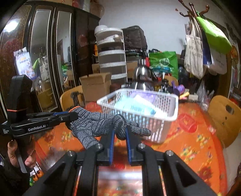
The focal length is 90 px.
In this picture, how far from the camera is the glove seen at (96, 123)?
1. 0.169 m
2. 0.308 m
1
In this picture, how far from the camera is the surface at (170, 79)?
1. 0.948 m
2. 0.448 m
1
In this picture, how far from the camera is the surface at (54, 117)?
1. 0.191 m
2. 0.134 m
2
